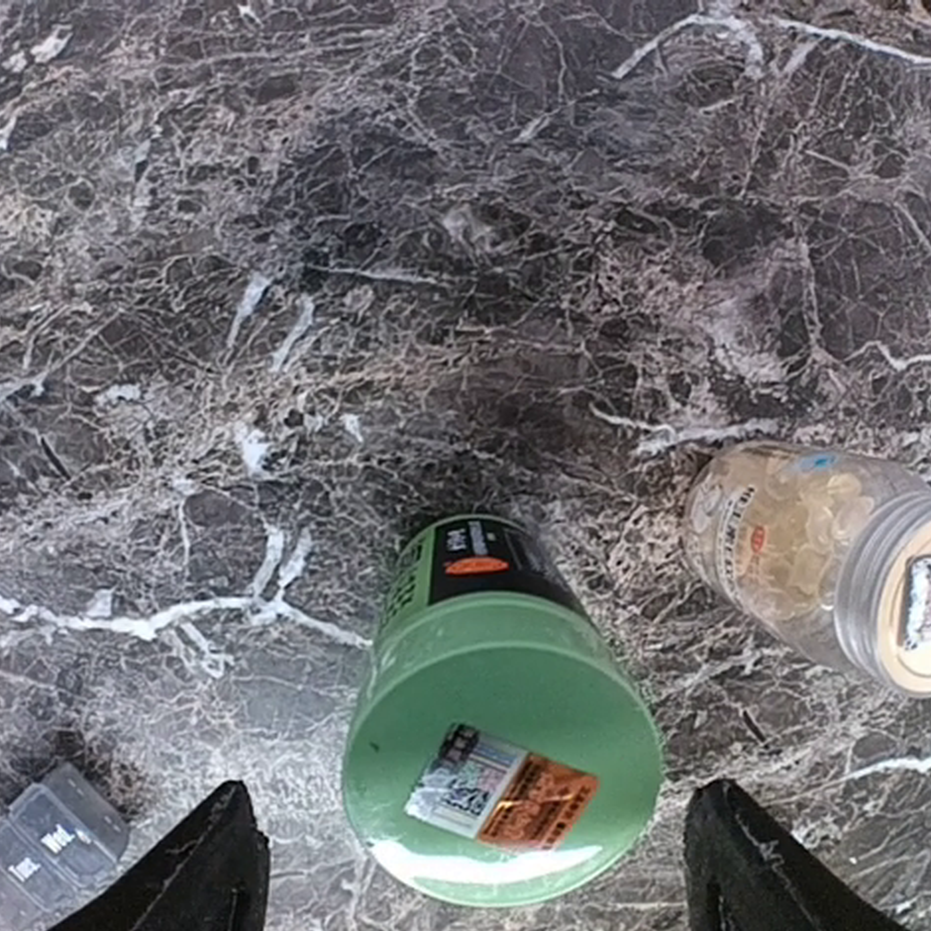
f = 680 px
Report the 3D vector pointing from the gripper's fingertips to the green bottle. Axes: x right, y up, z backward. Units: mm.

(4, 13, 0)

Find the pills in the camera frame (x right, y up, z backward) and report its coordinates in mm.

(69, -9, -138)

